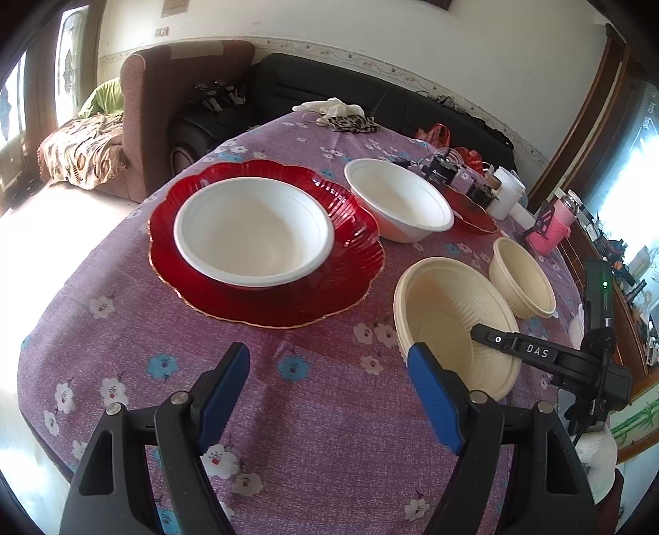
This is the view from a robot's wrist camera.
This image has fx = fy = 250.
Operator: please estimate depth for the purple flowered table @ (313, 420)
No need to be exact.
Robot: 0.16 m.
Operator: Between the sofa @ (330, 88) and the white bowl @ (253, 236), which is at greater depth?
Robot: The sofa.
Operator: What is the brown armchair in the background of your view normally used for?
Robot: Sitting on
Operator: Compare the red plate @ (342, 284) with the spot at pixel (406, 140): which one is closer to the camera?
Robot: The red plate @ (342, 284).
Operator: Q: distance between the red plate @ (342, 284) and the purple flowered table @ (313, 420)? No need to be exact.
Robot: 0.11 m.
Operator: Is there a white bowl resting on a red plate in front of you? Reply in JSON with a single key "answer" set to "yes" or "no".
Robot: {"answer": "yes"}
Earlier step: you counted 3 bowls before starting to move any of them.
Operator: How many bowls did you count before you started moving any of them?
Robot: 3 bowls
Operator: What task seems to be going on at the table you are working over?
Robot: Arranging bowls and plates
